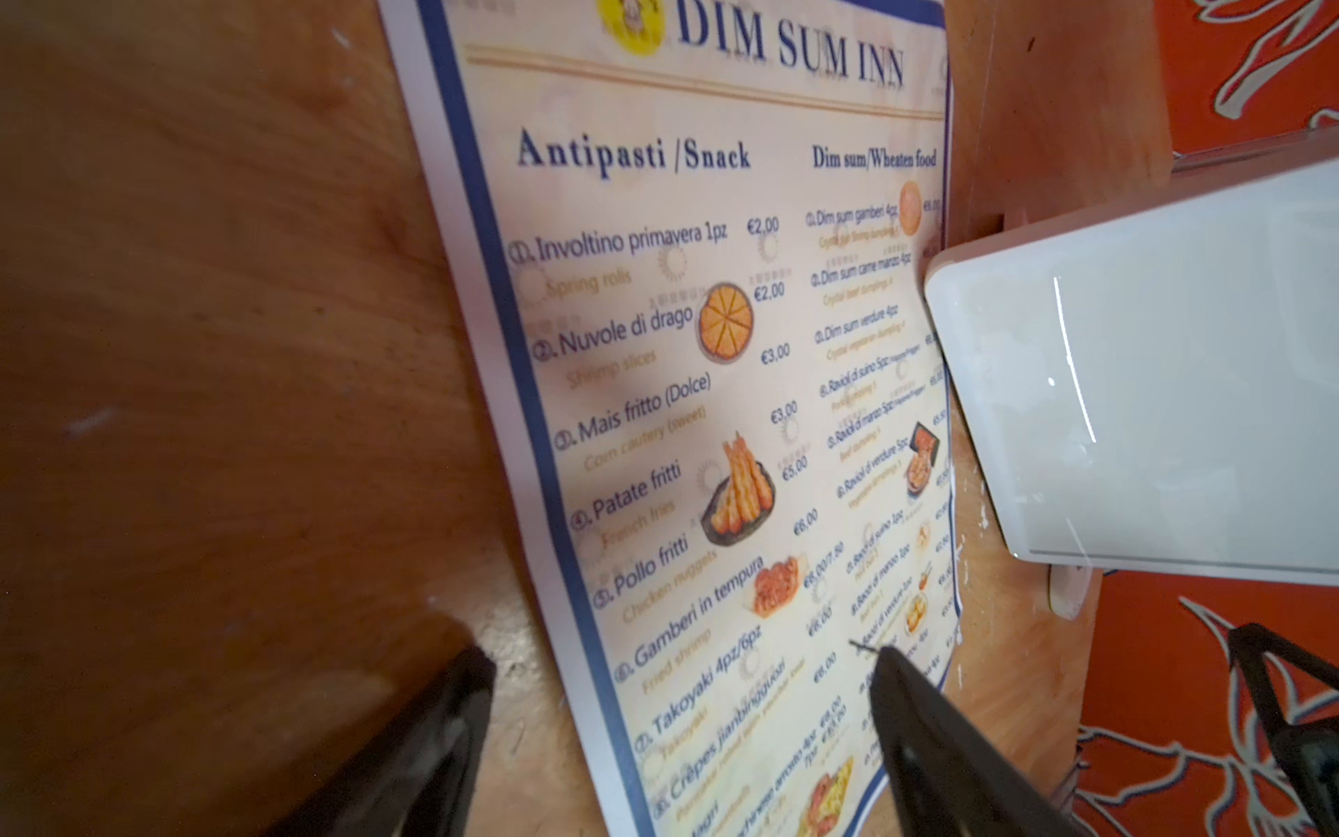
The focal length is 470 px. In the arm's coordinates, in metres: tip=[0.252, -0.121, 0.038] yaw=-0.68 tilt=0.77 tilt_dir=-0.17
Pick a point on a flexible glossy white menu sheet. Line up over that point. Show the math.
Flexible glossy white menu sheet: at (685, 164)
Spot straight below the gripper: (614, 619)
Gap right in the image ≈ 0.021 m
Gap up in the image ≈ 0.102 m
Image right, in the arm's axes = (cos(yaw), sin(yaw)) = (cos(-0.68), sin(-0.68)) = (0.778, -0.629)
Image up, in the arm's axes = (-sin(yaw), cos(yaw)) = (0.629, 0.778)
Move = gap right × image right + gap up × image up = 0.021 × (0.778, -0.629) + 0.102 × (0.629, 0.778) = (0.080, 0.066) m
New position = tip + move = (0.252, -0.121) + (0.080, 0.066) = (0.332, -0.055) m
Length of the move = √(0.080² + 0.066²) = 0.104 m
Lined up already (within 0.02 m)? 0.104 ≥ 0.02, so no
